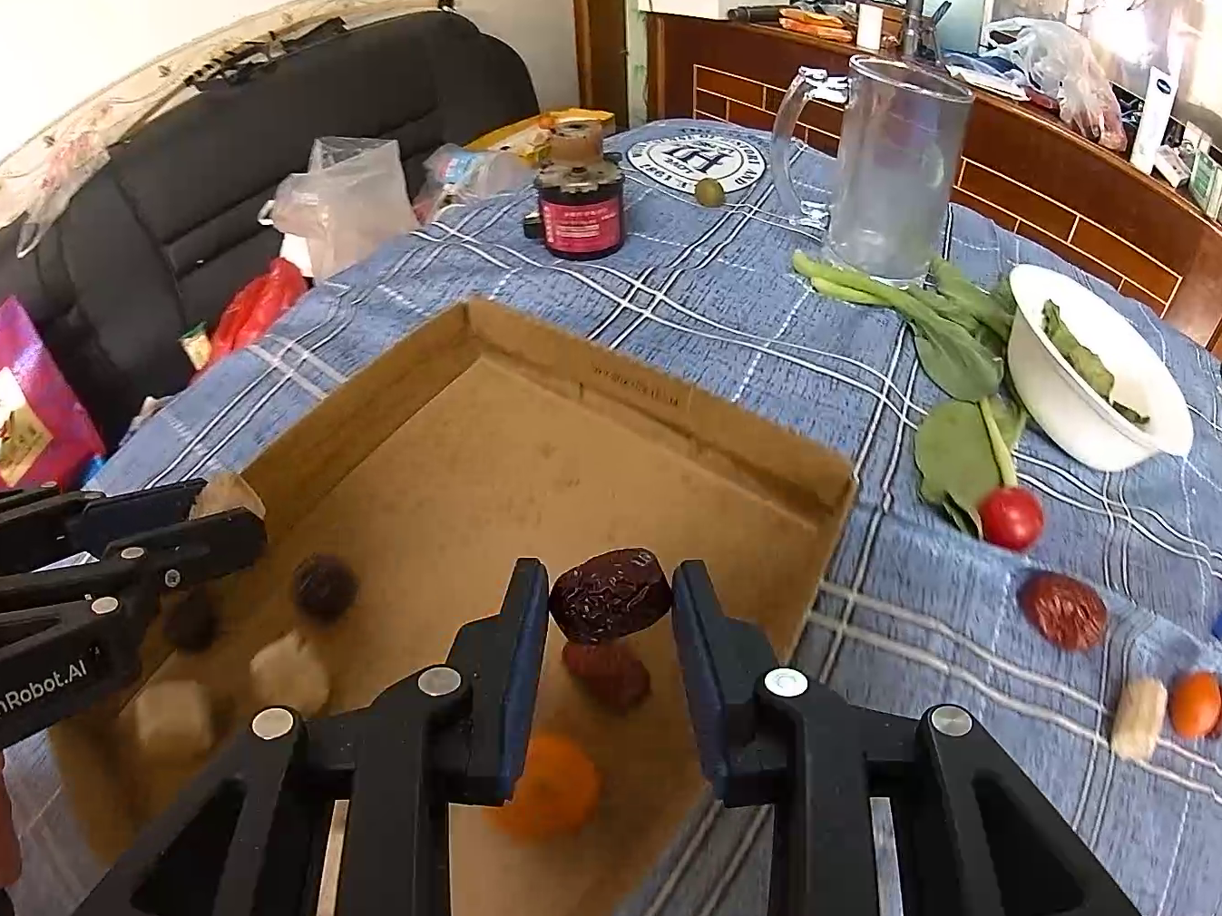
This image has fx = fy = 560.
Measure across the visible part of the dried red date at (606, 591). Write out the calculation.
Real size ≈ 1.9 cm
Edge pixels: (593, 558), (624, 636)
Size in pixels = √((624 - 593)² + (636 - 558)²) = 84 px
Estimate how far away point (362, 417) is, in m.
0.246
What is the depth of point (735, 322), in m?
0.310
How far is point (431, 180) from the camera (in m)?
0.913
